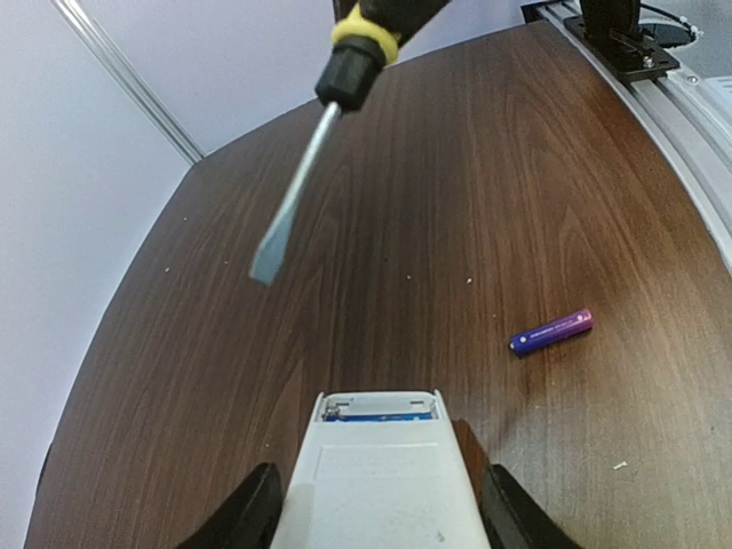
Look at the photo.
Input: Estimate depth: the point at (519, 240). Use m.
Output: Somewhere near 0.228 m.
Input: How far into the scene is the point at (491, 224), counting from the camera (m)?
Output: Close to 0.245 m.
Input: how far away is the point at (287, 289) from the camera in this shot
Use m.
Output: Approximately 0.303 m.
Input: At what distance from the camera does the point at (291, 435) appear (m)?
Output: I'd say 0.219 m.
Input: In this image, is the point at (376, 95) over 0.8 m away from the camera?
Output: No
